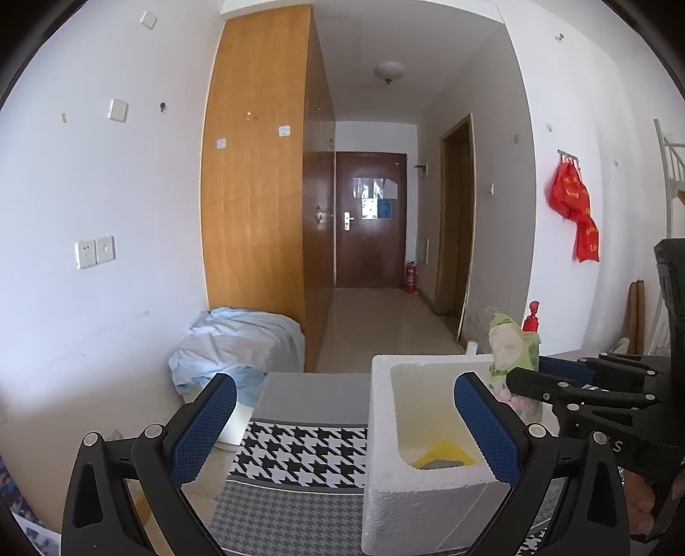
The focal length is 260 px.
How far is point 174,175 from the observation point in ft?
3.171

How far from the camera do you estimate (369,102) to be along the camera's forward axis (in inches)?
101.87

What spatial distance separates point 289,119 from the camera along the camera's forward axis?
111.5 centimetres

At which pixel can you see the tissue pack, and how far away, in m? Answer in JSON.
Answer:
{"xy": [511, 345], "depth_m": 0.164}

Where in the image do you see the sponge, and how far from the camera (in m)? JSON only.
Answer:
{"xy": [445, 456], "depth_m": 0.254}

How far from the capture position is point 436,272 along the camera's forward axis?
2866mm

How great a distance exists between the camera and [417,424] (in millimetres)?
289

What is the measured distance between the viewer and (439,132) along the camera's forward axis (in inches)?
95.31

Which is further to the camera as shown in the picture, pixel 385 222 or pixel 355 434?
pixel 385 222

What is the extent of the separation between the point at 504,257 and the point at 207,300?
187.6cm

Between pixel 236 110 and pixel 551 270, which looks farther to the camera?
pixel 551 270

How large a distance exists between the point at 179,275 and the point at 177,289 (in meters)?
0.074

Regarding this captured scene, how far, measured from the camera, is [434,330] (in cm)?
251.1

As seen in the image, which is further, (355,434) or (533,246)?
(533,246)

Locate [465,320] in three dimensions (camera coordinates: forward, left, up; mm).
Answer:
(2131, -1058, -196)

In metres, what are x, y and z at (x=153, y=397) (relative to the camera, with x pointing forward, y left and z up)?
(0.859, 0.821, -0.431)

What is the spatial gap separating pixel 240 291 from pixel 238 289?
1.8 centimetres

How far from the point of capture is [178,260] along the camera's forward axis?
1096 millimetres

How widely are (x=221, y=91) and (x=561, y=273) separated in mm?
2283

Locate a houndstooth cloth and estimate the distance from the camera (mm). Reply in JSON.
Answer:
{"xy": [300, 452], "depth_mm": 327}
